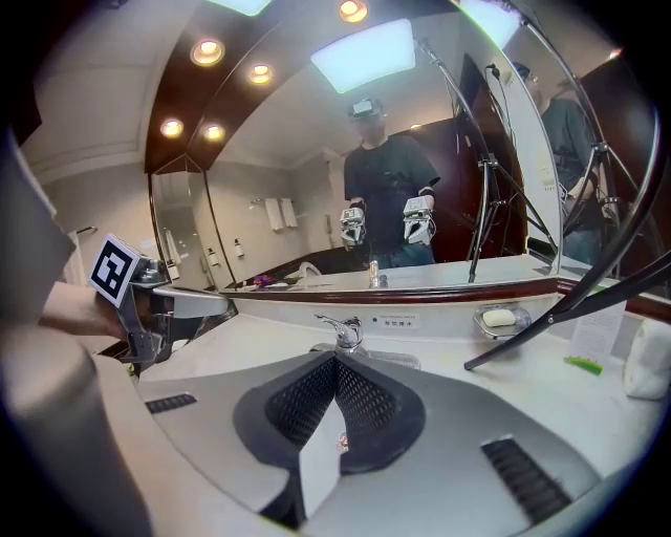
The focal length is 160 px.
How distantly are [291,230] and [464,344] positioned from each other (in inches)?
76.35

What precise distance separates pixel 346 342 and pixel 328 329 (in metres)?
0.196

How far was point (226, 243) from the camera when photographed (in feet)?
4.125

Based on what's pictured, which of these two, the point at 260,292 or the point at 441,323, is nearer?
the point at 441,323

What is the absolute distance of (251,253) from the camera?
4.778ft

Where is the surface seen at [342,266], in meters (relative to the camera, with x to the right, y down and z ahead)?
(0.066, -0.057, 2.060)

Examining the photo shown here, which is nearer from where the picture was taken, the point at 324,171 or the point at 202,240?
the point at 202,240

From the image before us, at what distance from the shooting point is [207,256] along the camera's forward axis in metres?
1.118

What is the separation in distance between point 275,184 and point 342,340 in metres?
2.012

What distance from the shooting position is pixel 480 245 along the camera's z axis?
342 millimetres

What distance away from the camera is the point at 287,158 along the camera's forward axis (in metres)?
1.740

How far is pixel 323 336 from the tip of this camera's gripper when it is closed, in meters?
0.377

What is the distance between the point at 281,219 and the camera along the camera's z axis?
171.1 centimetres

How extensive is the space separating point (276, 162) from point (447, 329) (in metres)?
2.278

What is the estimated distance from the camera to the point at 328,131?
4.657ft

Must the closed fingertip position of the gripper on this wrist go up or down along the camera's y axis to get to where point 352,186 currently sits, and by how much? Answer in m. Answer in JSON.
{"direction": "up", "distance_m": 0.548}

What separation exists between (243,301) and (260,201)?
50.74 inches

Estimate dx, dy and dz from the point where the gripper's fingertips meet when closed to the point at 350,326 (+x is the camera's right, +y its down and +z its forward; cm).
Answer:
(3.3, 5.3, 18.6)

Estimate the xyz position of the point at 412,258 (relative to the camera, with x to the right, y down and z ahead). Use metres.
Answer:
(0.410, -0.070, 0.814)

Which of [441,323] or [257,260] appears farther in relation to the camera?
[257,260]

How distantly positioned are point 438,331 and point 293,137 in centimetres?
207.1

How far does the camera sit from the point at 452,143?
918mm

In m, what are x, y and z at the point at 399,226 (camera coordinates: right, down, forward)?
(0.332, -0.241, 0.791)

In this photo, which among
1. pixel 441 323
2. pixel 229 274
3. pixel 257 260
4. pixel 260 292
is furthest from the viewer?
pixel 257 260

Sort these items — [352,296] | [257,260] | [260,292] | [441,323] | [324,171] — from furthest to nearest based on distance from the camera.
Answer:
[324,171], [257,260], [260,292], [352,296], [441,323]

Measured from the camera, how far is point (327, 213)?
1.883 metres

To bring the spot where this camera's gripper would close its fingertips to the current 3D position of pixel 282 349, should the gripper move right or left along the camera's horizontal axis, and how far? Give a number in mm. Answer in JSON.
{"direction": "left", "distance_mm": 157}
